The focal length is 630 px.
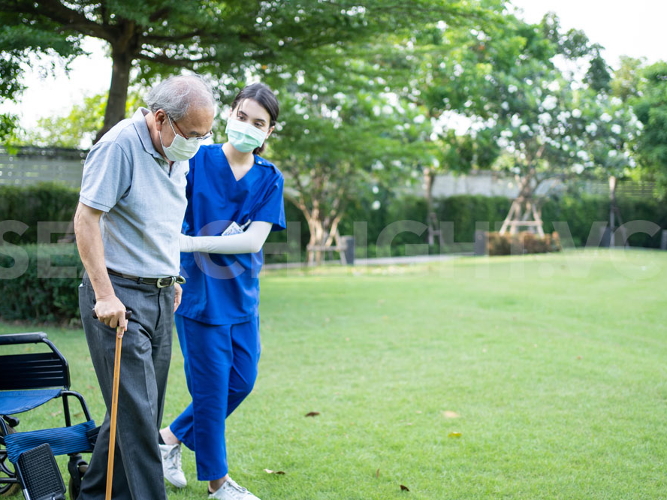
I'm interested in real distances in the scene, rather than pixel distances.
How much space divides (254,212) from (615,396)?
3431mm

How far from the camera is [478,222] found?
22.8m

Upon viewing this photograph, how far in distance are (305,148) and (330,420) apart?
20.4 ft

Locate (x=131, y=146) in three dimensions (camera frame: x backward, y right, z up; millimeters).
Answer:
(-2291, -741, 378)

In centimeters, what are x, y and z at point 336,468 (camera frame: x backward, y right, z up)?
(-354, 1, -123)

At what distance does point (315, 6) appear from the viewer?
6892 millimetres

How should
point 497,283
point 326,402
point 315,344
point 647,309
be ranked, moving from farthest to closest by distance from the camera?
point 497,283
point 647,309
point 315,344
point 326,402

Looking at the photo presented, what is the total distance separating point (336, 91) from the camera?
9.48 metres

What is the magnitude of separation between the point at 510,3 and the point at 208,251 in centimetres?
631

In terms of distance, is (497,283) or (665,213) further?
(665,213)

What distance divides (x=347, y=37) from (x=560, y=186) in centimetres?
1866

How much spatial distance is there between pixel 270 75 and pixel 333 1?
2.03m

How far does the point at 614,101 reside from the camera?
22.1 m

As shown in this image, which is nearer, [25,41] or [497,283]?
[25,41]

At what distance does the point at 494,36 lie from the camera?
30.2 feet

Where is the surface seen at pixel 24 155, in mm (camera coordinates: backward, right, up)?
(-12763, -6314, 1940)

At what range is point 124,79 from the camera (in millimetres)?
8123

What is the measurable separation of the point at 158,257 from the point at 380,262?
15626mm

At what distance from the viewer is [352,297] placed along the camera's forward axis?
10561 millimetres

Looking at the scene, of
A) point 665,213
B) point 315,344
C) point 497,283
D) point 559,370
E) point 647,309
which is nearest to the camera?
point 559,370

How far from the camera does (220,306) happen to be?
2.98 meters

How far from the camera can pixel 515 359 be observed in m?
6.19
